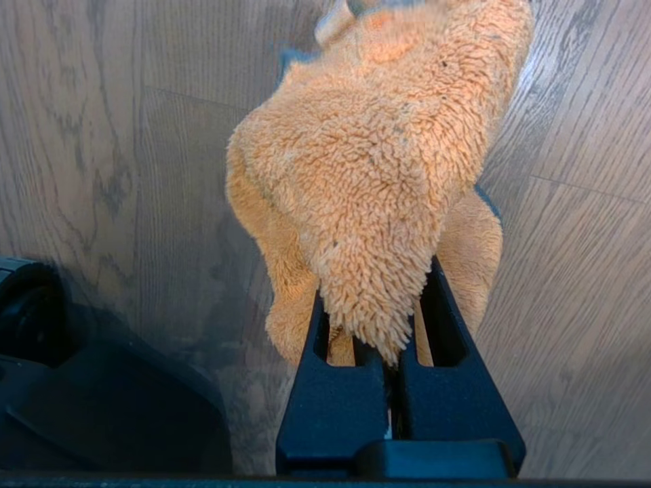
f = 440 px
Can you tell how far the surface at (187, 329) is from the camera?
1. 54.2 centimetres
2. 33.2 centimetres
1
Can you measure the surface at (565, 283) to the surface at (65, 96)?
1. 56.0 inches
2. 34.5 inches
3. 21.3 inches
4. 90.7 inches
3
